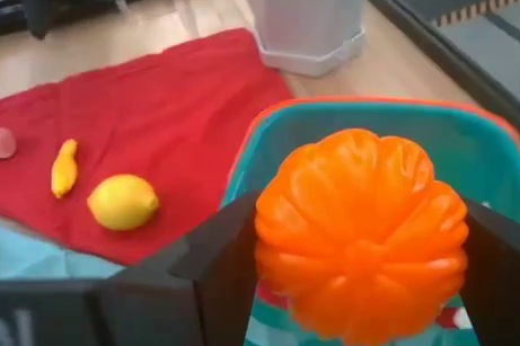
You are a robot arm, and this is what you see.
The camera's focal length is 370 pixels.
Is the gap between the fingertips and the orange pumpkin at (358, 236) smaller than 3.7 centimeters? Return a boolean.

true

